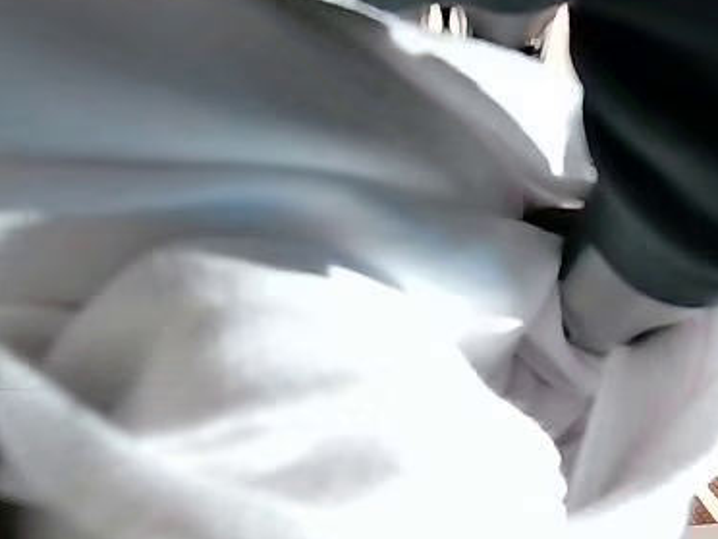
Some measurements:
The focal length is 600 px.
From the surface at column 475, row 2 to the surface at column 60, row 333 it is 8 cm.
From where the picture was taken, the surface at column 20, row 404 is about 8 cm away.
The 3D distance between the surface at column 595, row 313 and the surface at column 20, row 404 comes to 8 cm.
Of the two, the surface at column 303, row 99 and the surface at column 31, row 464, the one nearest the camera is the surface at column 31, row 464.
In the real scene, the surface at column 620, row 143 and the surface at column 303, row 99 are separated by 5 cm, point to point.
